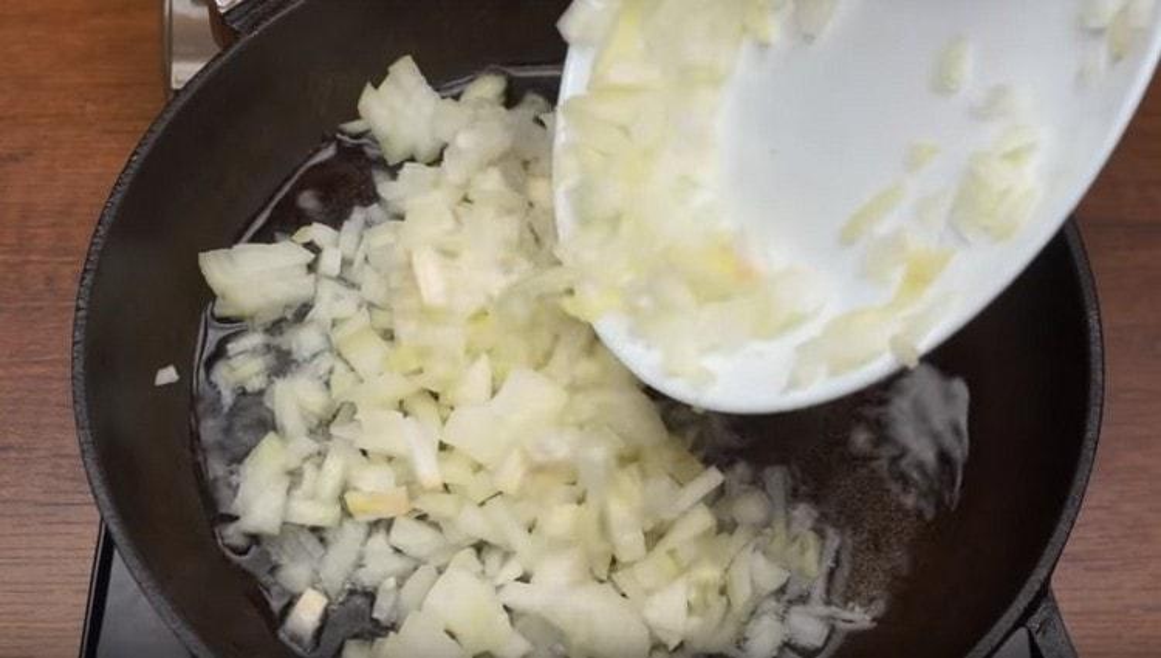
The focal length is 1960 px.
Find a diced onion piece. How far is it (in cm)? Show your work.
Location: (262, 488)
Opposite edges: (254, 533), (271, 432)
Apparent span = √((271 − 254)² + (533 − 432)²) = 102 px
Real span ≈ 2.4 cm
Distance = focal length × real span / apparent span = 1960 × 2.4 / 102 = 46.1 cm
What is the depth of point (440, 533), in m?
0.458
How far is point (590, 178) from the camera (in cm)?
44.5
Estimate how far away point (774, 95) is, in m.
0.432
